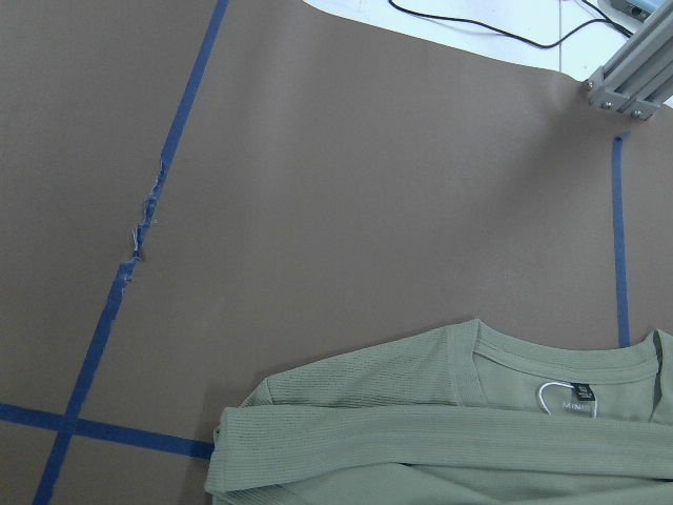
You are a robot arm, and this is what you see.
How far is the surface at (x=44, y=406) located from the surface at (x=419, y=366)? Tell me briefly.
Roughly 25.6 centimetres in a straight line.
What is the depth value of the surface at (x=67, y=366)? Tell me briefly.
Around 32.5 centimetres.
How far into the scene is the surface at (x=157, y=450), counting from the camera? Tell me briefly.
I'd say 31.7 centimetres.
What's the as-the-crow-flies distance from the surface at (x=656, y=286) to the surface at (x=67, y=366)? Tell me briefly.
~47.3 centimetres
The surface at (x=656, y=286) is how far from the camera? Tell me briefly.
I'd estimate 42.7 centimetres.
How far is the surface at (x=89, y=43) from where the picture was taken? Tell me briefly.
41.6 centimetres.
